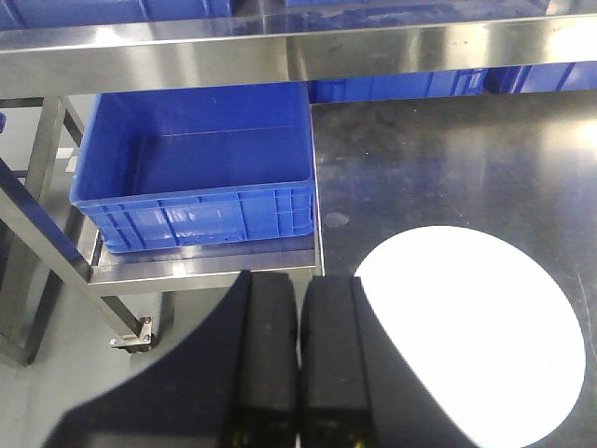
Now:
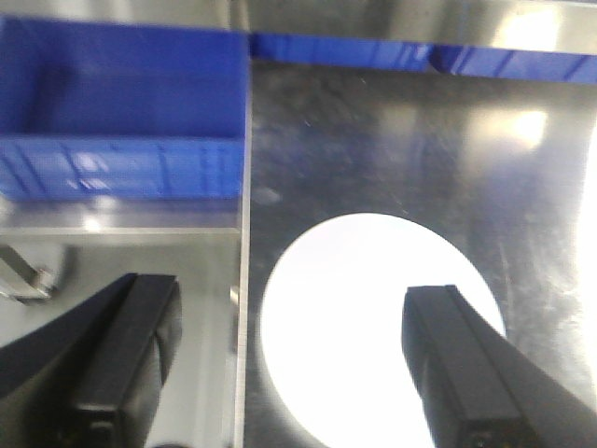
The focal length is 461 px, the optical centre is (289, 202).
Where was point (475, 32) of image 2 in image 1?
[516, 52]
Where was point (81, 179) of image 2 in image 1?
[173, 230]
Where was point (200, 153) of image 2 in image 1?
[274, 196]
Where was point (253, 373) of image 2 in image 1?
hidden
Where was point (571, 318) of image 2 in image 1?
out of view
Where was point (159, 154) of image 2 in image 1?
[238, 201]
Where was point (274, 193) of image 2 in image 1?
[343, 216]
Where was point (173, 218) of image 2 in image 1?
[254, 259]
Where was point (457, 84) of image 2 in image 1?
[507, 103]
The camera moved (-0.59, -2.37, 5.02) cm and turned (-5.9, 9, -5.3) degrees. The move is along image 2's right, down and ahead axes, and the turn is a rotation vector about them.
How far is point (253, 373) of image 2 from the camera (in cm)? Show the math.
In image 1: hidden, so can't triangulate
Depth by eye ≈ 33.2 cm
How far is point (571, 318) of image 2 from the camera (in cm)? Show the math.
In image 1: out of view, so can't triangulate
Depth by eye ≈ 38.7 cm
